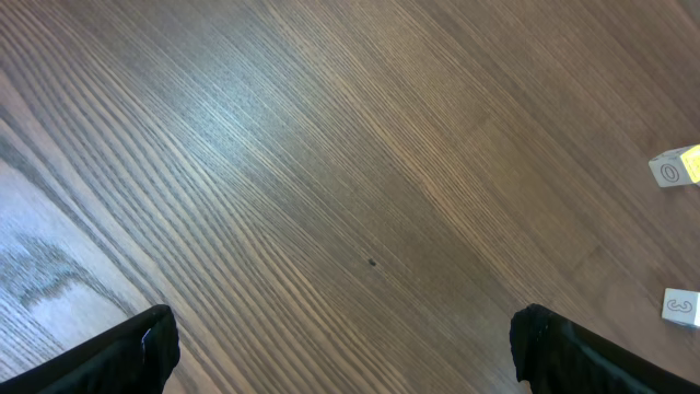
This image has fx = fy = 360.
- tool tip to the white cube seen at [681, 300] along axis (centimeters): 18.7
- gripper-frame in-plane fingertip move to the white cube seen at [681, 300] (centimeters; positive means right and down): [31.4, 16.1]
